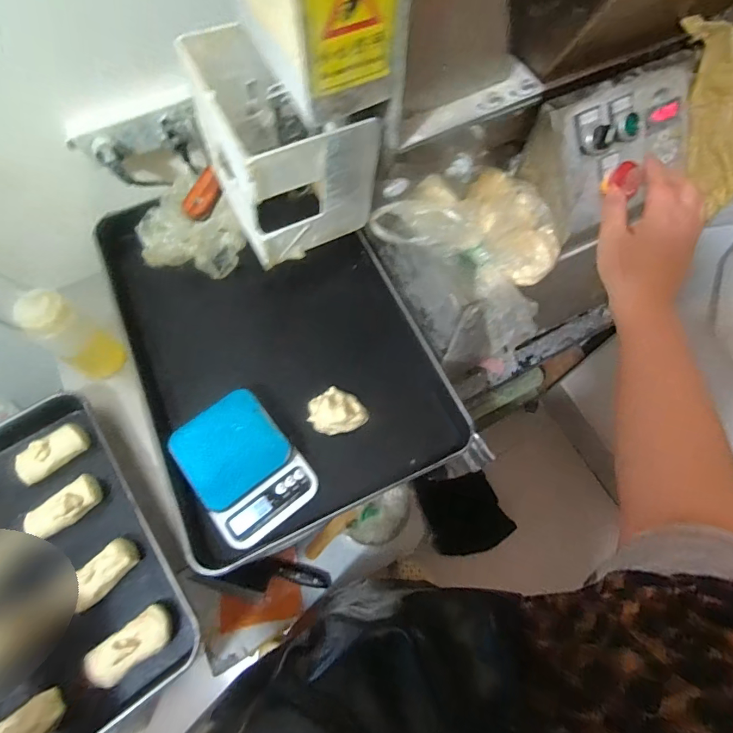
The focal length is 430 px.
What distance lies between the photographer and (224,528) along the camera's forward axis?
1.832 ft

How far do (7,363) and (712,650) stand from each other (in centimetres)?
120.0

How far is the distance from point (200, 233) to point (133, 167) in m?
0.128

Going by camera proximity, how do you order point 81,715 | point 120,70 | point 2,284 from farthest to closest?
point 2,284 → point 120,70 → point 81,715

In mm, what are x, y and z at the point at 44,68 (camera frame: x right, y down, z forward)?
(-409, -379, 550)

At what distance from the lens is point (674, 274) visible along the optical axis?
1.232 feet

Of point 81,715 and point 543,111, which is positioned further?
point 81,715

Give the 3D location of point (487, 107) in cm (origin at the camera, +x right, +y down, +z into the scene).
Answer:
(11.9, -25.5, 42.6)

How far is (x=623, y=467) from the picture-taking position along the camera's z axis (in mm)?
368

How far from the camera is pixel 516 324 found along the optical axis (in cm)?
53.4

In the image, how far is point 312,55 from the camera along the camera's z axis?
0.300 m

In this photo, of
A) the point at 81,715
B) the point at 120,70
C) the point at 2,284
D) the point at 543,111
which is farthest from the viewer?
the point at 2,284

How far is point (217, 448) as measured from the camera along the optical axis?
1.938 feet

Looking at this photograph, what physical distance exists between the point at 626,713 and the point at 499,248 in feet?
1.353

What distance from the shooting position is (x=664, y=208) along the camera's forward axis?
0.380 metres

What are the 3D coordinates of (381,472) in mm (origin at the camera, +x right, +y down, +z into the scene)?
(26, 184, 753)

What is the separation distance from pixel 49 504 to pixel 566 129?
2.521 ft

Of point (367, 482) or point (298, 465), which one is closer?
point (298, 465)

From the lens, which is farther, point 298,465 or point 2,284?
point 2,284

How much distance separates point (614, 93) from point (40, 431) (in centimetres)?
84.8

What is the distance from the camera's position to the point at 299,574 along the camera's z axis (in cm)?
87.6

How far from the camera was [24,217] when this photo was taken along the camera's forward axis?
2.173 feet

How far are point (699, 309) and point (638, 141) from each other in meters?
0.493
